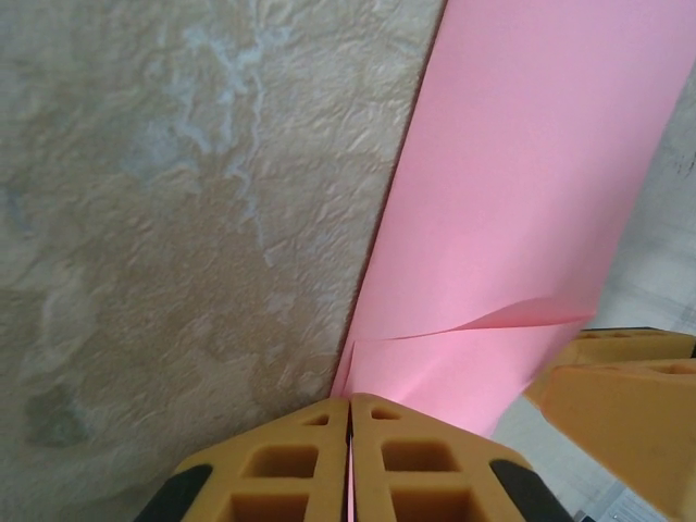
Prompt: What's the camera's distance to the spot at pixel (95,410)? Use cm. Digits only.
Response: 6.1

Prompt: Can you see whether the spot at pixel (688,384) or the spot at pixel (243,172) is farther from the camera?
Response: spot at pixel (688,384)

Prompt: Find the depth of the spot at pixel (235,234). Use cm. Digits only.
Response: 6.4

